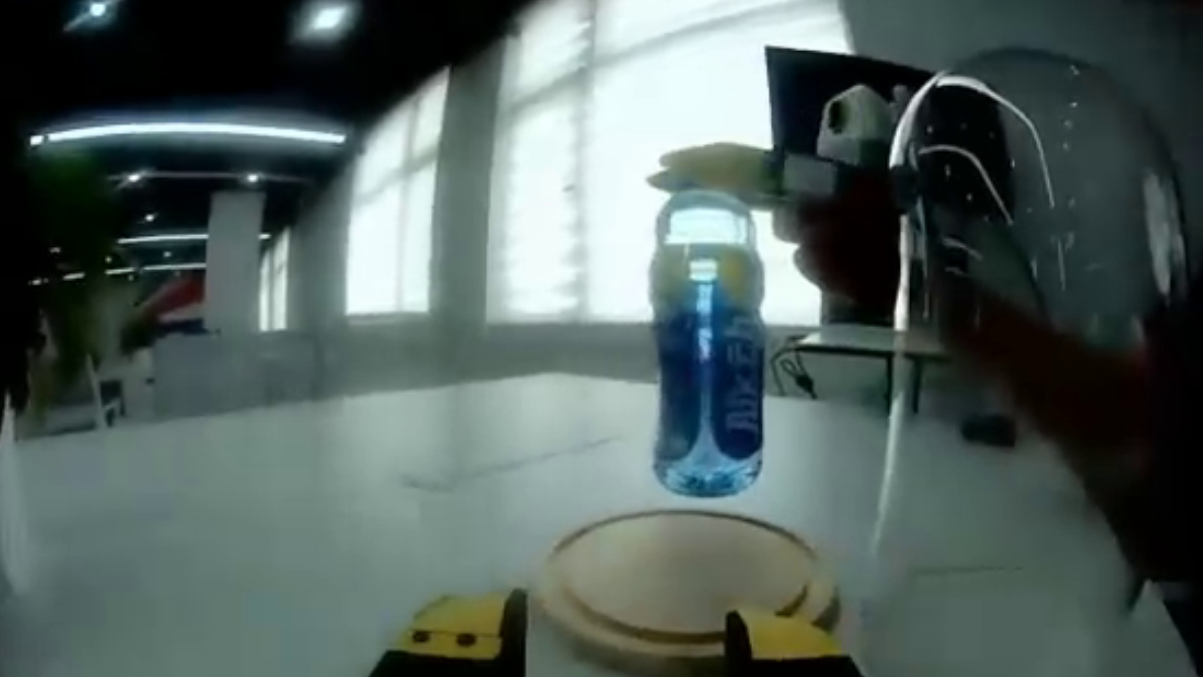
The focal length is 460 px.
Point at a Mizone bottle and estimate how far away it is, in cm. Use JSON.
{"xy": [708, 347], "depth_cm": 25.9}
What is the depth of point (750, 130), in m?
1.40
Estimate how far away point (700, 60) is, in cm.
146.3
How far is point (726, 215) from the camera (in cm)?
24.9
